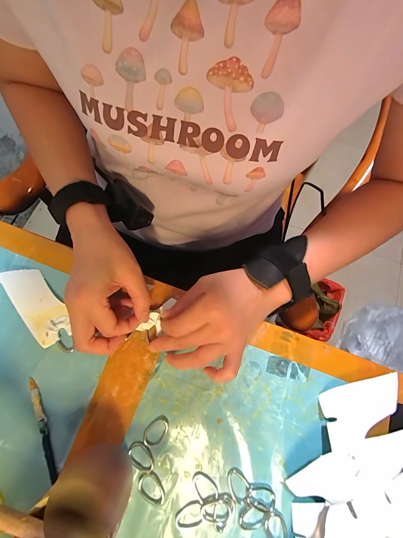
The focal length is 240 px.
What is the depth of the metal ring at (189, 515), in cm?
22.3
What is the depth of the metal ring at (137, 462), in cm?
23.3
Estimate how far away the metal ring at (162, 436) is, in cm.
23.8
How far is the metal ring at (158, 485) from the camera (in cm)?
22.6
